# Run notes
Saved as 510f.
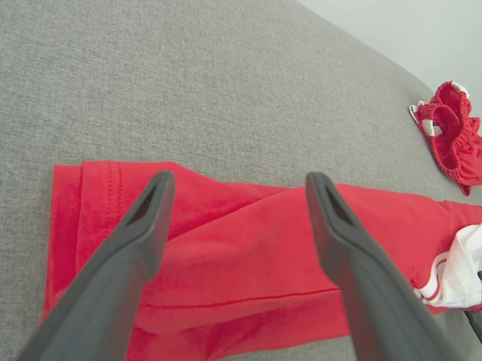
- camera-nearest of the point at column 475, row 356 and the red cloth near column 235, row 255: the red cloth near column 235, row 255
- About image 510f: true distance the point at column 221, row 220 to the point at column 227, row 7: 22.5 cm
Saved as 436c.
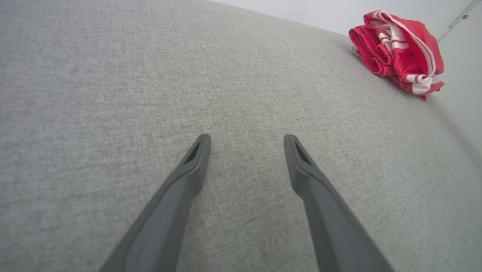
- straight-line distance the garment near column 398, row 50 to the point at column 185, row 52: 28.9 cm
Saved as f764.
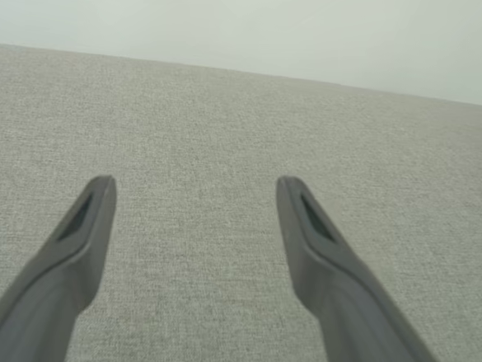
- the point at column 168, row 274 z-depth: 20.7 cm
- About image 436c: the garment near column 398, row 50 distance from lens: 24.6 cm
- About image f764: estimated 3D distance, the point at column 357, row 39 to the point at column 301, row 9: 10.6 cm
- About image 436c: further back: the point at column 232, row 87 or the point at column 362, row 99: the point at column 362, row 99
